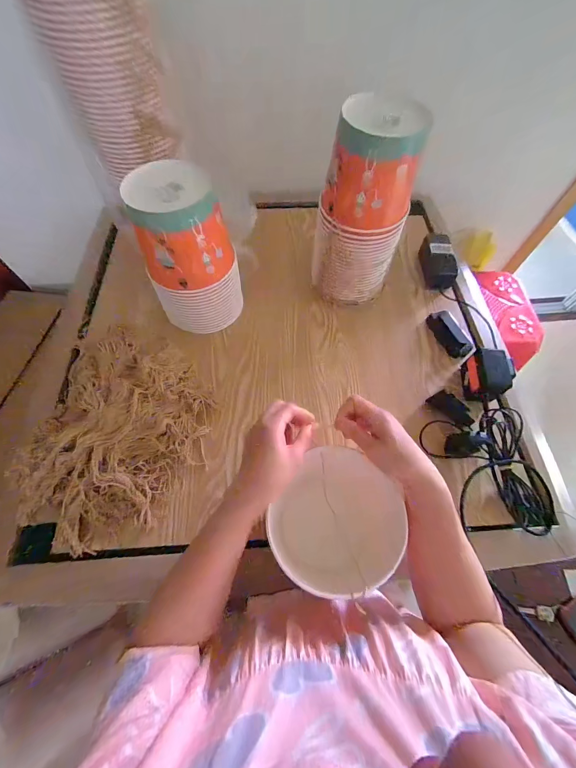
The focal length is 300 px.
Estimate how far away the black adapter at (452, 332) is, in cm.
63.5
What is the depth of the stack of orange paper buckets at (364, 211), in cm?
56.1
